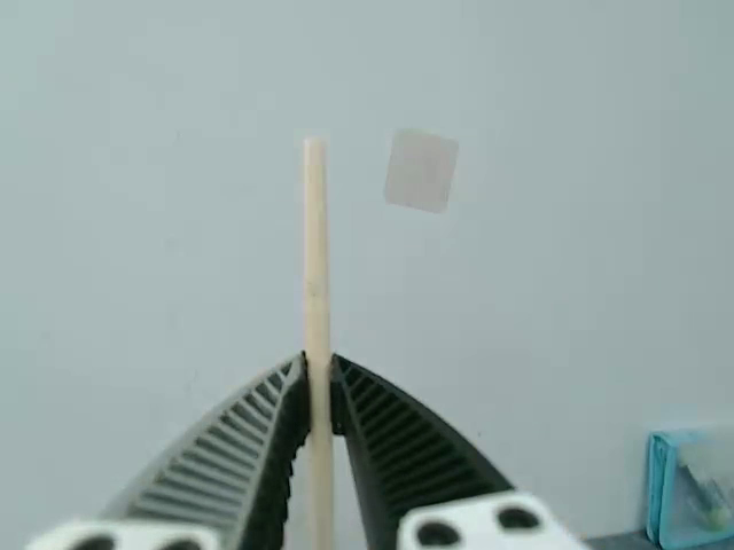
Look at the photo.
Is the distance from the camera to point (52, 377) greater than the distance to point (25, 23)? yes
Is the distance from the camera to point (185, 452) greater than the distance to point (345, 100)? no
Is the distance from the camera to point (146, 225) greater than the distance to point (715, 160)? no
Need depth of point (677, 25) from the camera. approximately 41.1 centimeters
